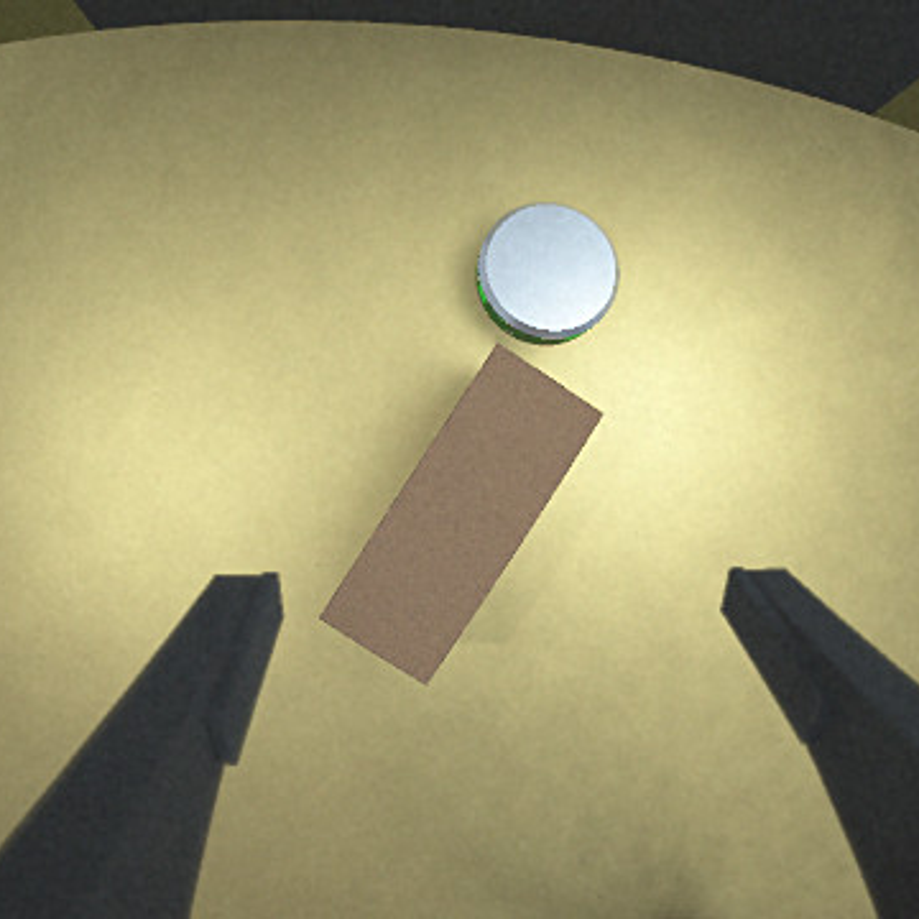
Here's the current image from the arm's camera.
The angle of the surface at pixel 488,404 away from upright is 90°.
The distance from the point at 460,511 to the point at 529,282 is 147 millimeters.
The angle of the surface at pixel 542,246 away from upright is 90°.
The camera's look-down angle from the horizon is 88°.
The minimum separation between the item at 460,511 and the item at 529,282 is 25 millimeters.
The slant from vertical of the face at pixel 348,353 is 90°.
